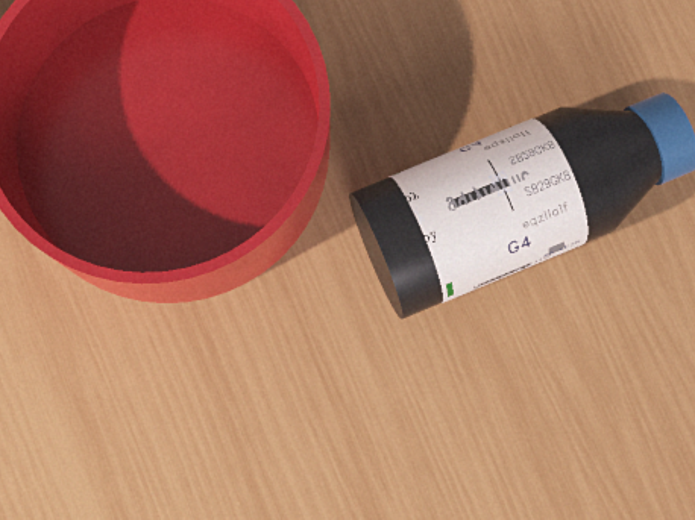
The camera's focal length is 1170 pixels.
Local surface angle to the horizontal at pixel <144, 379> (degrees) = 0
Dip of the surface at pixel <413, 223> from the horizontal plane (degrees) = 5
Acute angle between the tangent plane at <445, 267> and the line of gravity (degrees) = 50
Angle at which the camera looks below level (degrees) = 80
